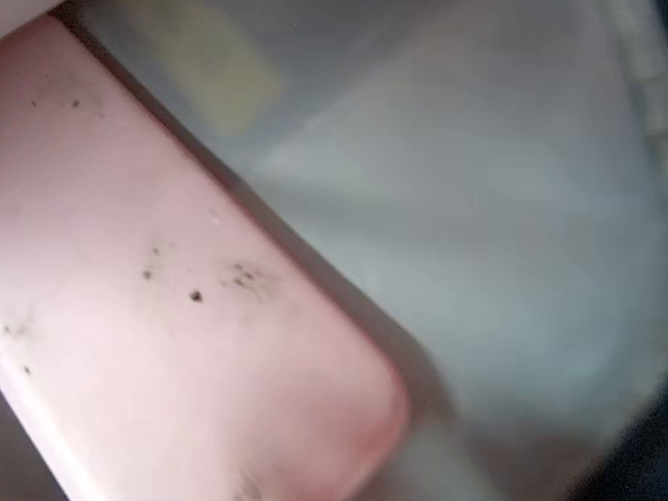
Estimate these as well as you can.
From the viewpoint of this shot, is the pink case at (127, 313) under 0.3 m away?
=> yes
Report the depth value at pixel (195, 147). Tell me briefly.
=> Estimated at 0.176 m.
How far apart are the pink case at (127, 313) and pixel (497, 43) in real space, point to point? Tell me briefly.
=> Roughly 0.146 m.
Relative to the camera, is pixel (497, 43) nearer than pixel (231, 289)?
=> no
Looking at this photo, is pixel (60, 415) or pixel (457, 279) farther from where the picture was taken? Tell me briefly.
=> Pixel (457, 279) is deeper.
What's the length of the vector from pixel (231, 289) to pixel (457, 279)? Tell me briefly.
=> Looks like 0.065 m.
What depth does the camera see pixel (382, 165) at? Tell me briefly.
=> Roughly 0.179 m from the viewpoint.
